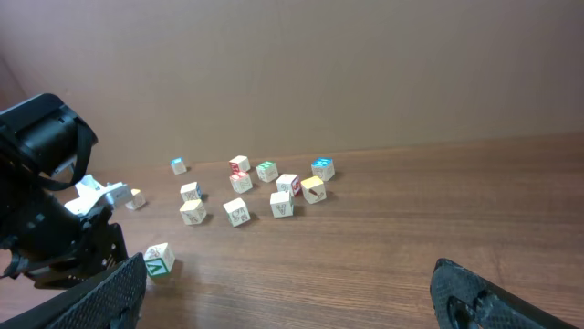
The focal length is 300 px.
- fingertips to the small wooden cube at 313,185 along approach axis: 34 centimetres
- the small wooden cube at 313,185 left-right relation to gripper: right
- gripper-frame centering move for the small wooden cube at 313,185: right 4 centimetres; down 15 centimetres
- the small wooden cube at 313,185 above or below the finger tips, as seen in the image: above
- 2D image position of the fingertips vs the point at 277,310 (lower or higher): higher
